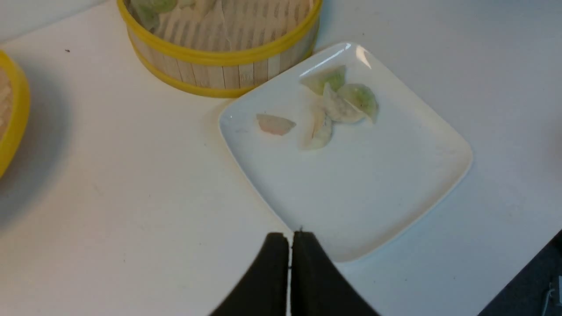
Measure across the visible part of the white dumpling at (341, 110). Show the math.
Real span ~ 5.4 cm
Opposite edges: (323, 95), (355, 122)
Apparent span = sqrt((355 - 323)**2 + (122 - 95)**2) = 42 px
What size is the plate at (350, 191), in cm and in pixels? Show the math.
Real span ~ 24.1 cm
Opposite edges: (276, 77), (413, 223)
Apparent span = sqrt((413 - 276)**2 + (223 - 77)**2) = 200 px
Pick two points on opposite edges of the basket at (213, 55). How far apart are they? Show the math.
Real span ~ 22.8 cm
Opposite edges: (133, 48), (312, 48)
Apparent span = 312 - 133 = 179 px
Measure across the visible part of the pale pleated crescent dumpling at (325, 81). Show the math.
Real span ~ 5.3 cm
Opposite edges: (307, 87), (344, 76)
Apparent span = sqrt((344 - 307)**2 + (87 - 76)**2) = 39 px
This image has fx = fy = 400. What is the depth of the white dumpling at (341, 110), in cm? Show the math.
Distance = focal length * real span / apparent span = 400 * 5.4 / 42 = 51.4 cm
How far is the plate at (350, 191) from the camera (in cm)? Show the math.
Distance = focal length * real span / apparent span = 400 * 24.1 / 200 = 48.2 cm
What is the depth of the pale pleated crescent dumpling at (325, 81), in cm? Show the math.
Distance = focal length * real span / apparent span = 400 * 5.3 / 39 = 54.4 cm
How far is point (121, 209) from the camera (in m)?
0.427
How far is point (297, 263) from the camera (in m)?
0.099
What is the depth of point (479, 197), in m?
0.458
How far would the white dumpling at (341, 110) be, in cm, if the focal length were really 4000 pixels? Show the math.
Distance = focal length * real span / apparent span = 4000 * 5.4 / 42 = 514.3 cm
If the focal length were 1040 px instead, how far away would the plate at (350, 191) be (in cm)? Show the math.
Distance = focal length * real span / apparent span = 1040 * 24.1 / 200 = 125.3 cm
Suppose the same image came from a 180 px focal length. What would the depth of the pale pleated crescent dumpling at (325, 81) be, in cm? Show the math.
Distance = focal length * real span / apparent span = 180 * 5.3 / 39 = 24.5 cm
